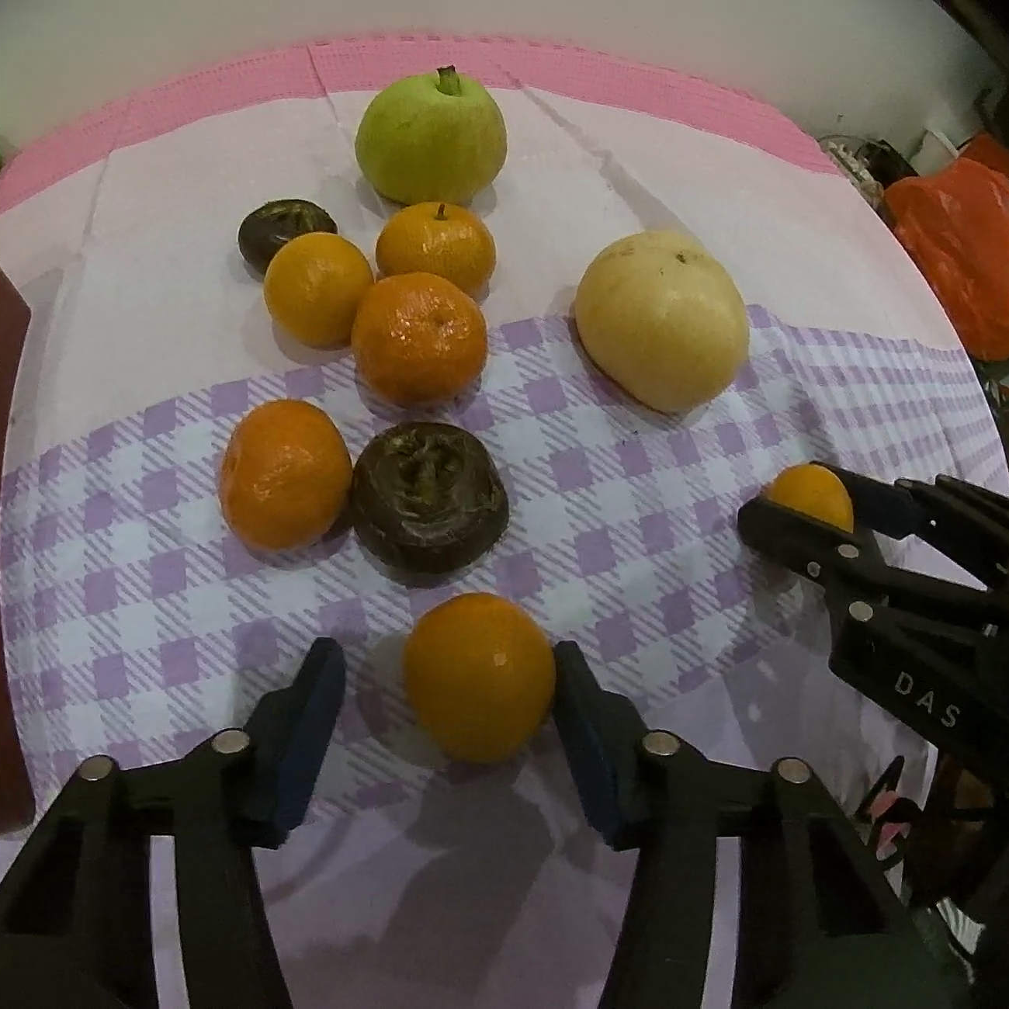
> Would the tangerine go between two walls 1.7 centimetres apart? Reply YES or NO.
NO.
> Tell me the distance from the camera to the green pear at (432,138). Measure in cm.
13.6
